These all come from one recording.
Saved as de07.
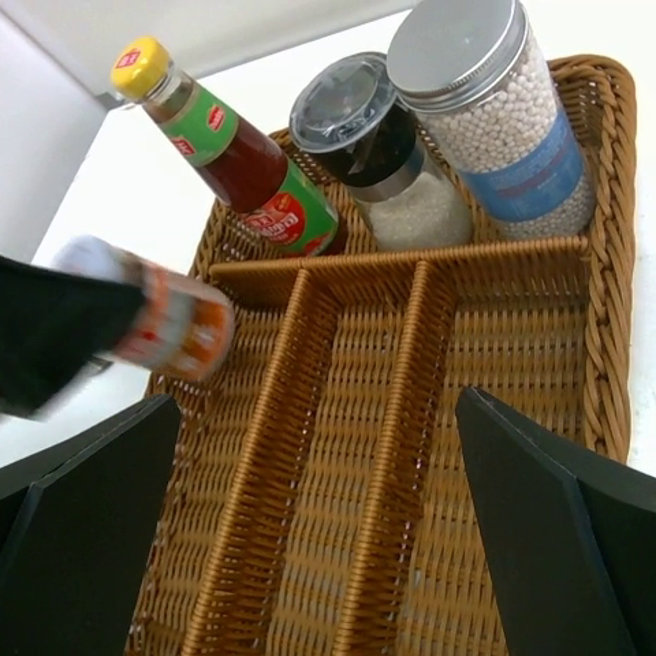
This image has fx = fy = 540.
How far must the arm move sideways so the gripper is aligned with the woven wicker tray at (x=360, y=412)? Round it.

right by 0.02 m

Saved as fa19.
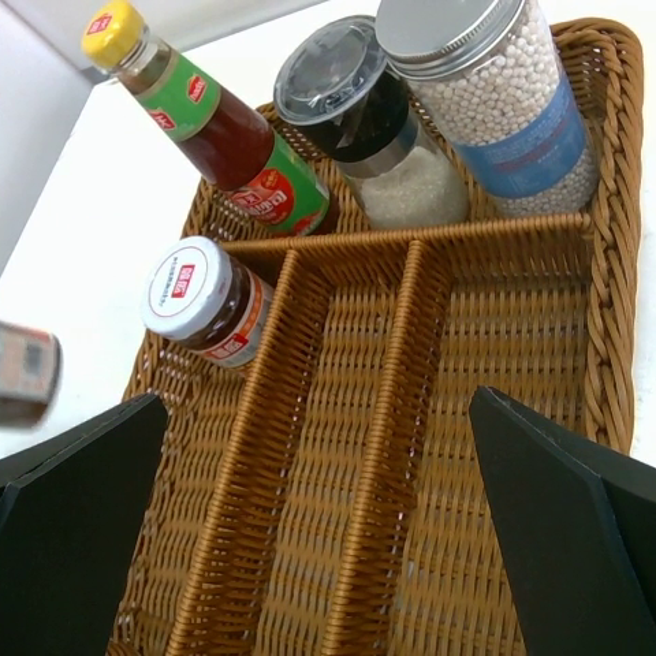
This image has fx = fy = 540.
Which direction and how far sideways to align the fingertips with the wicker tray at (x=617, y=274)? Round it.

right by 0.12 m

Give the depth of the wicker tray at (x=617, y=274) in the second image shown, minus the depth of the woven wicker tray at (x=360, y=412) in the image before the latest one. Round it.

-0.12 m

